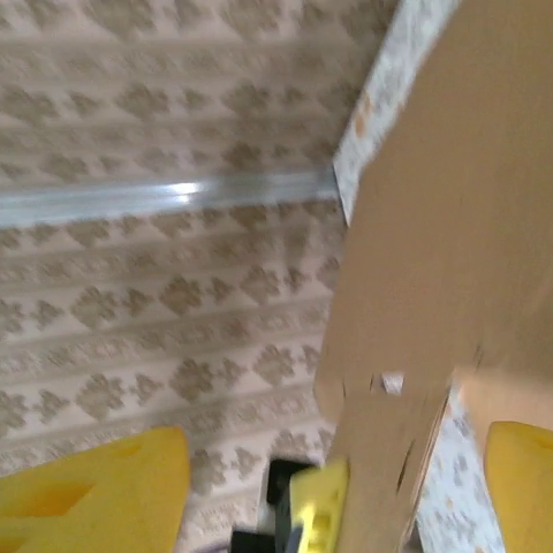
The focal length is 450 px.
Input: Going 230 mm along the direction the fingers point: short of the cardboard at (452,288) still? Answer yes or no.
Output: no
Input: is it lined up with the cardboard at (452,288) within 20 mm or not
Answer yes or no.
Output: no
